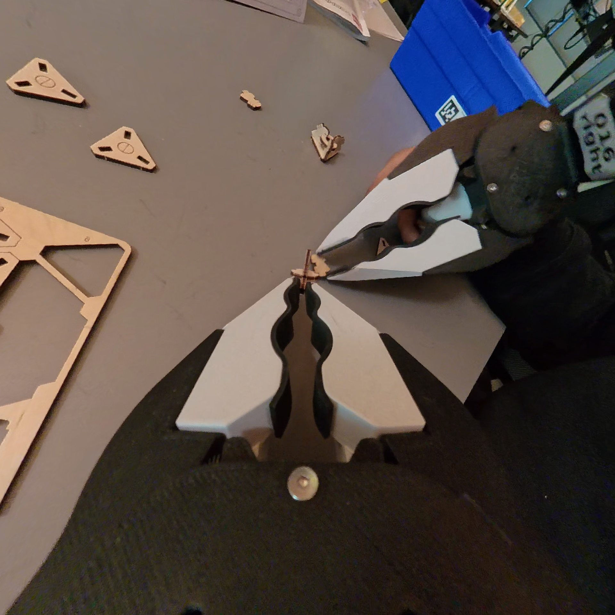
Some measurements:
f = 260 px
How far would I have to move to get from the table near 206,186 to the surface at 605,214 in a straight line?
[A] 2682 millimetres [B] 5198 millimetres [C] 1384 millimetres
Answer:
[A] 2682 millimetres
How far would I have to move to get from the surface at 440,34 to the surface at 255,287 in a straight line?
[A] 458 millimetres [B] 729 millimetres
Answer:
[A] 458 millimetres
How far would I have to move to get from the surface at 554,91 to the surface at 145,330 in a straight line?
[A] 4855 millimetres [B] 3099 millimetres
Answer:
[A] 4855 millimetres
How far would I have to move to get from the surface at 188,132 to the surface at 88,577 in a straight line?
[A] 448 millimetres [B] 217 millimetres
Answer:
[B] 217 millimetres
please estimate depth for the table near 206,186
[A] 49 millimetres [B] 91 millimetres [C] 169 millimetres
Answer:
[C] 169 millimetres
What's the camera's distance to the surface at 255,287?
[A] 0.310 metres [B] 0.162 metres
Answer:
[B] 0.162 metres
